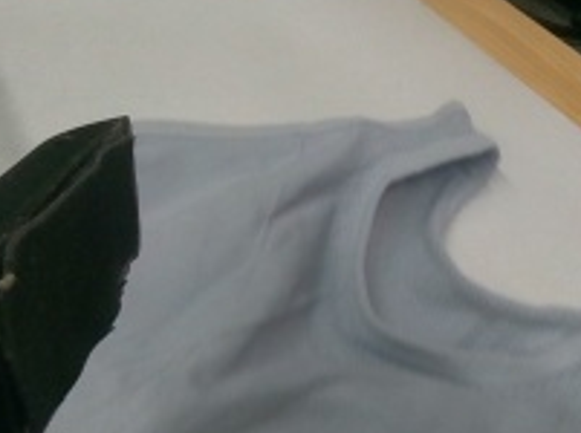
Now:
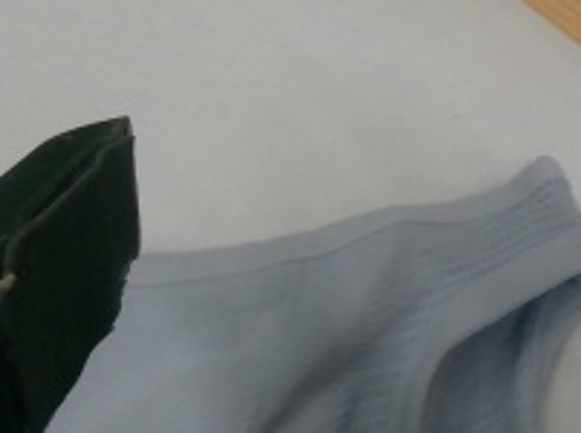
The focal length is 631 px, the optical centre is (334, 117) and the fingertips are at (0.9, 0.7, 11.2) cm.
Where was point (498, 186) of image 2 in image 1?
[423, 117]
